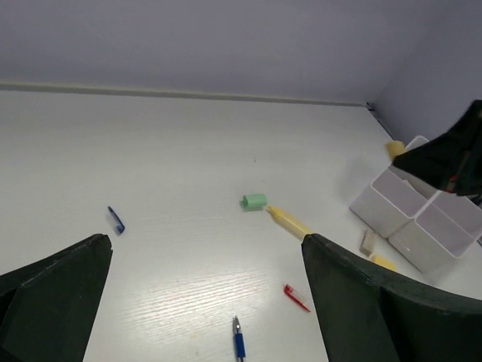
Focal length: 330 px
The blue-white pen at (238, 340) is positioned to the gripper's right.
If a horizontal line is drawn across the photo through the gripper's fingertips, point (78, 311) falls below it.
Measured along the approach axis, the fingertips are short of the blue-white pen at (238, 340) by 4.4 cm.
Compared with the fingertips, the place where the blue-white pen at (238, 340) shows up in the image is lower.
